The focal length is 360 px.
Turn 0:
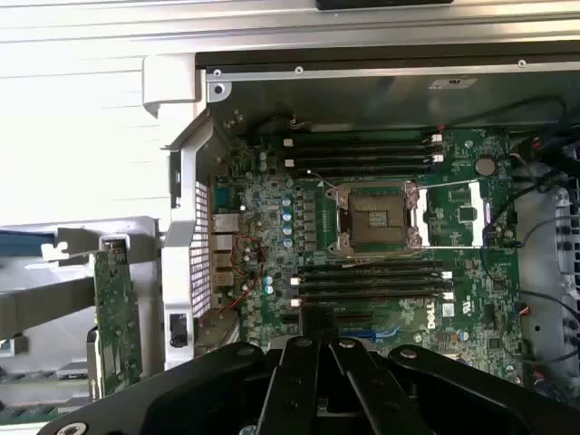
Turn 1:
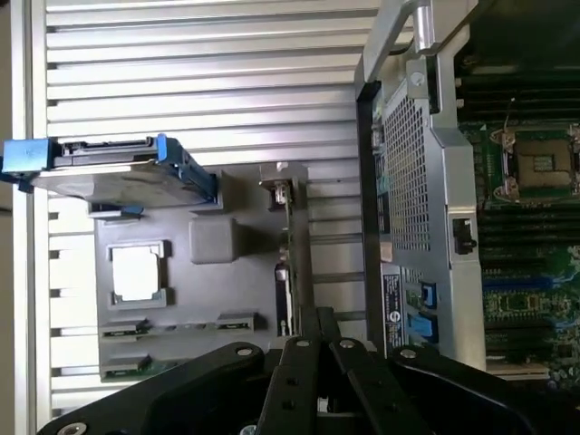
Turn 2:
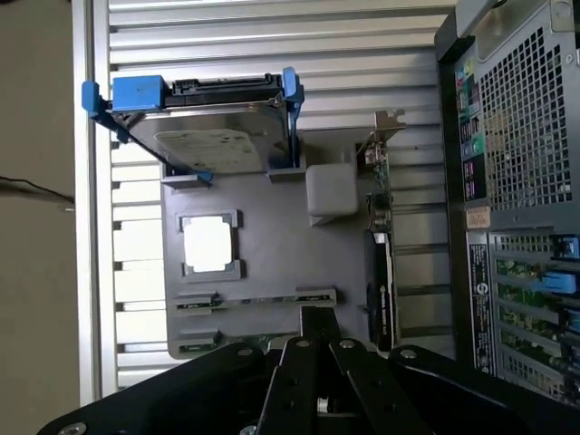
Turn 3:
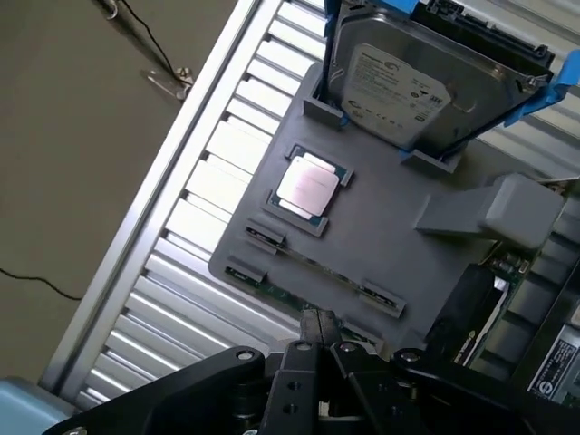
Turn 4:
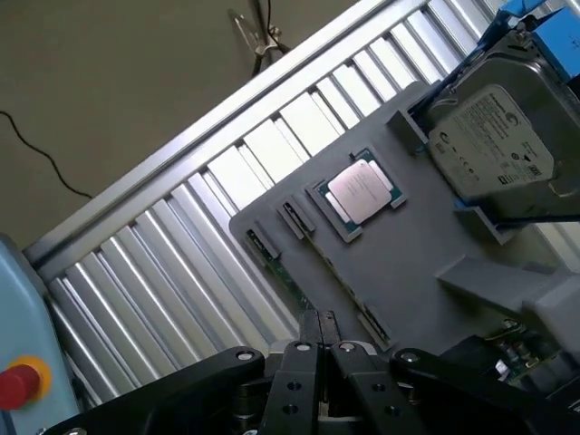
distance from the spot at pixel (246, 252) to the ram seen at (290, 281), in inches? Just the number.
1.9
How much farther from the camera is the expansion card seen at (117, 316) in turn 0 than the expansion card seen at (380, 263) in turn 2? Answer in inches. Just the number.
2.5
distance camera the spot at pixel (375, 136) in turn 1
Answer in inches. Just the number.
13.5
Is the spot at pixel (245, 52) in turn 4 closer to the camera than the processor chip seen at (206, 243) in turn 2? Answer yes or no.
No
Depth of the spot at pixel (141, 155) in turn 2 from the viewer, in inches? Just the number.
14.0
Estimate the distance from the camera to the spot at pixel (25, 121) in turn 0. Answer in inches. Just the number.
15.9
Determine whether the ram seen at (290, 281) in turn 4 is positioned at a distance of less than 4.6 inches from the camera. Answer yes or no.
No
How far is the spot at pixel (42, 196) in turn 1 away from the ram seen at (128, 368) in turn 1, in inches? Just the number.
8.0
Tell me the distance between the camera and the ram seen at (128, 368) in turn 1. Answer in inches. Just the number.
12.9
